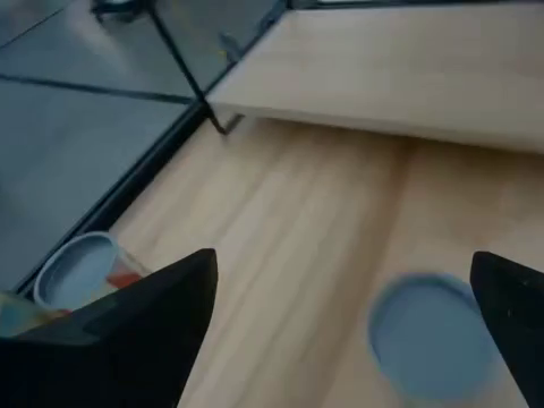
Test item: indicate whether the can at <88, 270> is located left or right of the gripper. left
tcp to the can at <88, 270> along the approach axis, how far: 5.8 in
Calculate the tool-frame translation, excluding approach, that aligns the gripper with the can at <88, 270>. left by 7.3 in / down by 3.3 in
